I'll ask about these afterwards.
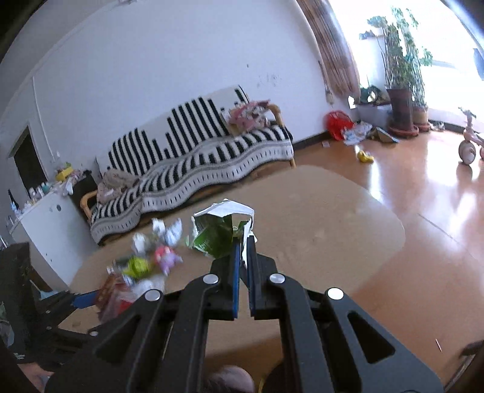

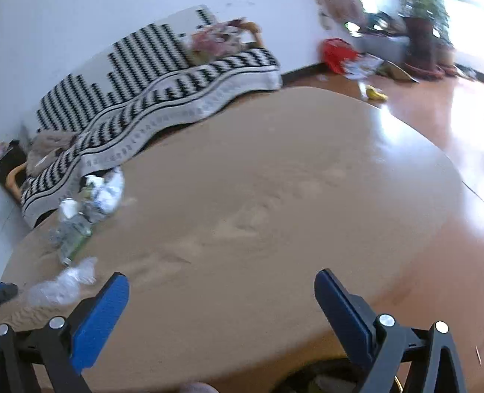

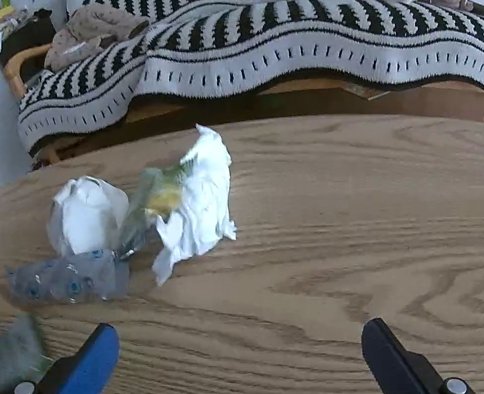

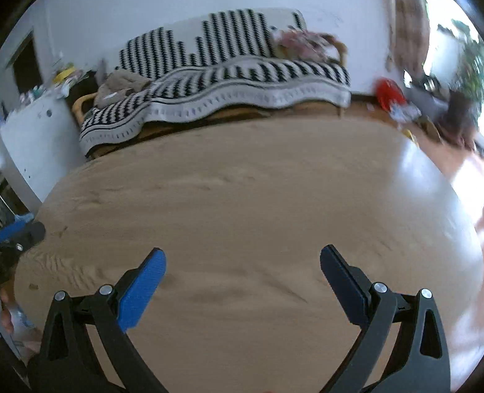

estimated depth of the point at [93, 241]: 25.8cm
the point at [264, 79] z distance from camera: 78.5cm
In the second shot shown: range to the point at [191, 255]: 26.0cm
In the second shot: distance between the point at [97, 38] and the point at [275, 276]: 183.3cm
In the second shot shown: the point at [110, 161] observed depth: 94.2cm
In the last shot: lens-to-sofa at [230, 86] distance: 79.5cm
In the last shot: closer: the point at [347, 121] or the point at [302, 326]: The point at [302, 326]
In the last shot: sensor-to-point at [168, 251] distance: 23.5cm
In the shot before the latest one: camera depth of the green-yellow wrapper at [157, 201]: 16.6cm
